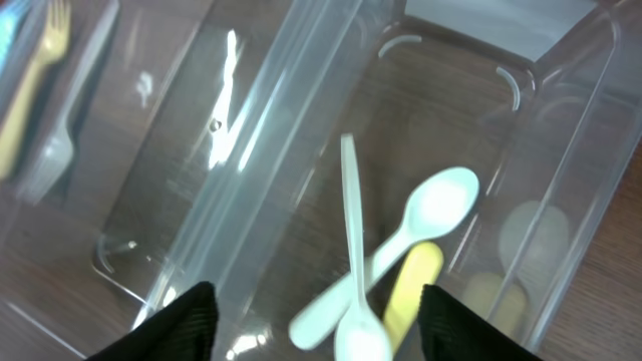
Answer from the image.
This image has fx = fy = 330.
**What's the z-distance of point (419, 73) from the camera (centimeters)? No need to be exact.**
23

**distance point (262, 217) and point (419, 73)
Give it in centimeters. No need to be exact.**
15

**Point (313, 145) vs point (136, 339), which is nearer the lens?**
point (136, 339)

**Could you tell me how far apart point (350, 134) and point (313, 145) really are (centimeters)? No need to be exact.**
3

**If I'm looking through this camera, how far away is point (262, 217) (centimeters)? No need to be exact.**
24

**Find the depth of point (161, 76). Give it in centimeters. No need to be exact.**
26

